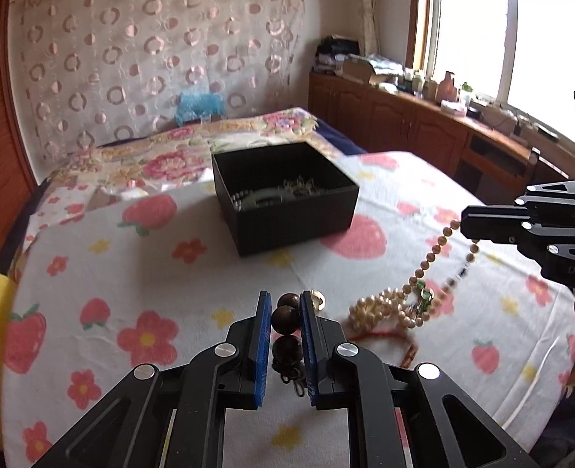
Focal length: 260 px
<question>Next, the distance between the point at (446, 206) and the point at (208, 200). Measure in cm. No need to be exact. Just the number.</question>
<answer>34</answer>
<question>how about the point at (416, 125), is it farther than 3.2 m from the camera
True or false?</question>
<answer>False.</answer>
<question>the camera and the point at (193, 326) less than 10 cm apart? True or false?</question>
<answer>False.</answer>
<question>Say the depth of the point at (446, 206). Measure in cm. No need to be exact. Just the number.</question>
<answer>34</answer>
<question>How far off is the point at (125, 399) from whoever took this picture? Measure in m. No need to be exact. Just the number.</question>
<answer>0.05</answer>
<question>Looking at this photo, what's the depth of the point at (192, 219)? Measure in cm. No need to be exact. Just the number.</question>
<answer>29</answer>
